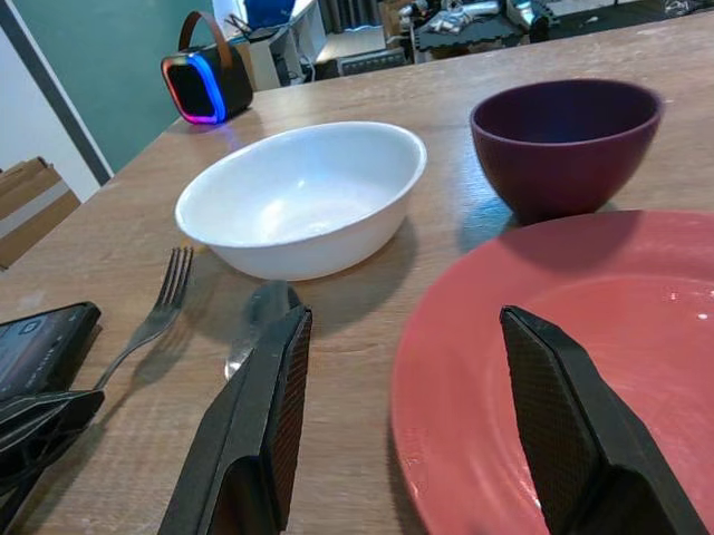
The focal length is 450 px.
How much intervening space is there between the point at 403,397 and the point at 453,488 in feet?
0.118

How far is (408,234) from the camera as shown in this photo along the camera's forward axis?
0.289 m

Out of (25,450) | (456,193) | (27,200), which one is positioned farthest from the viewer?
(27,200)

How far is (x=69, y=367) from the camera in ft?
0.798

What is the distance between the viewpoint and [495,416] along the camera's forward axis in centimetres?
17.2

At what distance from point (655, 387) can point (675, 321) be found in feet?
0.122

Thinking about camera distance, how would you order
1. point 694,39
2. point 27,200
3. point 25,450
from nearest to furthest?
point 25,450, point 694,39, point 27,200

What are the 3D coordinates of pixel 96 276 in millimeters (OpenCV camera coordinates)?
(-192, 11, 330)

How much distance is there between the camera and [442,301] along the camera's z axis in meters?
0.209

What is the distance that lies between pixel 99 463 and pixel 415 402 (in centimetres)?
14.4

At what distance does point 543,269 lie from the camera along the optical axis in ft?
0.727

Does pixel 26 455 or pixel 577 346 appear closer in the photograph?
pixel 577 346

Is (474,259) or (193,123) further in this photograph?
(193,123)

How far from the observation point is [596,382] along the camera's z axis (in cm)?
7.6

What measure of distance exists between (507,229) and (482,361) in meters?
0.111

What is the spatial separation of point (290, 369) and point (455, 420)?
105 millimetres

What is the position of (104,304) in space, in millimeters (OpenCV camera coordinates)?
(-167, 28, 296)

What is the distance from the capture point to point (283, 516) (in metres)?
0.074

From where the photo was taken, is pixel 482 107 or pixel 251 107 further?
pixel 251 107

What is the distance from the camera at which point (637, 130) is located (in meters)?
0.205

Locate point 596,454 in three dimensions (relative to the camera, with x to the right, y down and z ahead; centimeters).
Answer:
(3.5, 2.8, 6.7)

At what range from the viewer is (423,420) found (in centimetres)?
16.5

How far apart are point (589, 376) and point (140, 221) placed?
0.398m
